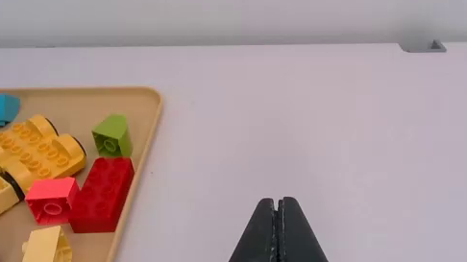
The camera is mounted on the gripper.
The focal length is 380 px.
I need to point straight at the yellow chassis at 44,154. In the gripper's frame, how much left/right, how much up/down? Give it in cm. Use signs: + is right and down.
-20.9, 13.6
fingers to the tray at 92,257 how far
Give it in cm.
24.4
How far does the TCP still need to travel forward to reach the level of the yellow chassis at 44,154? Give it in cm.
20.6
